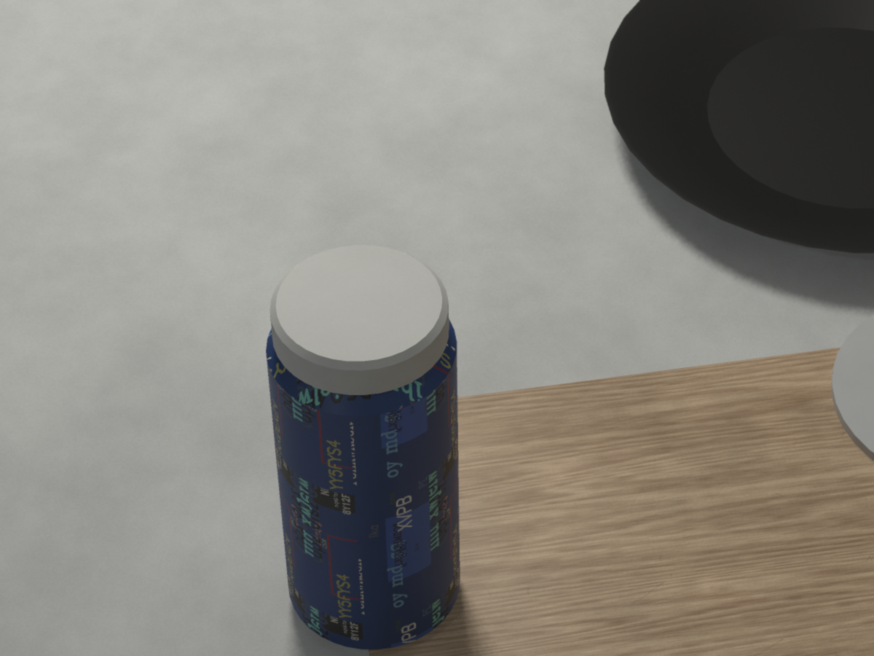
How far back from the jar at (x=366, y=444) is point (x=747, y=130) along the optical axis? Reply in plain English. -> In this image, point (x=747, y=130) is behind the jar at (x=366, y=444) by roughly 27.3 centimetres.
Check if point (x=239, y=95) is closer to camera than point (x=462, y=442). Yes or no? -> no
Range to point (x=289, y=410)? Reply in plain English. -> The depth of point (x=289, y=410) is 74.4 centimetres.
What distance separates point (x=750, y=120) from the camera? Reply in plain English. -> The distance from the camera to point (x=750, y=120) is 101.9 centimetres.
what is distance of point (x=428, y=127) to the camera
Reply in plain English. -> From where the picture was taken, point (x=428, y=127) is about 102.6 centimetres away.
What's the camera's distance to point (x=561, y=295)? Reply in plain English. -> From the lens, point (x=561, y=295) is about 95.0 centimetres away.
